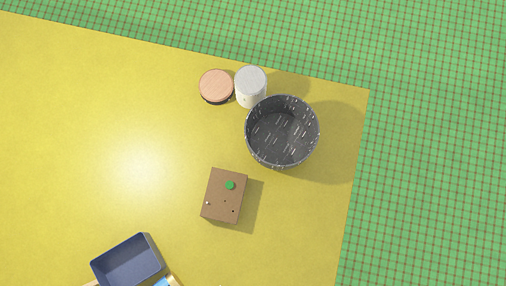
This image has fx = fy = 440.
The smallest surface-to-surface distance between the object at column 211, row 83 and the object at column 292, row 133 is 7.9cm.
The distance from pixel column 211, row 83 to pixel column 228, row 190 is 26.3cm.
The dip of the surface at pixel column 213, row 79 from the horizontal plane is 0 degrees.
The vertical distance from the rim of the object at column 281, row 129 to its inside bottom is 10.7cm.
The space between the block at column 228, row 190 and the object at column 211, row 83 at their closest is 15.9cm.
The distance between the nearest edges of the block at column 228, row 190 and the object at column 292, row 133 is 3.7cm.
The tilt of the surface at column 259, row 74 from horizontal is 1 degree.
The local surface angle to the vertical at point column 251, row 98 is 0 degrees.
